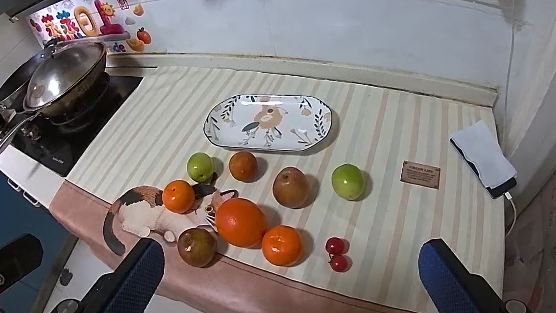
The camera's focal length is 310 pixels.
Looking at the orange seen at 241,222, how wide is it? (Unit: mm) It's about 82 millimetres across.
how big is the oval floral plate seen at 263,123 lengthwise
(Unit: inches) Best guess, 10.9 inches.
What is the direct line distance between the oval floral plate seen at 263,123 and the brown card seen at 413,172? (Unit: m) Looks like 0.329 metres.
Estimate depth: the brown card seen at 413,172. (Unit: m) Approximately 0.546 metres.
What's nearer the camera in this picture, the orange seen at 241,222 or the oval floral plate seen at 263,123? the orange
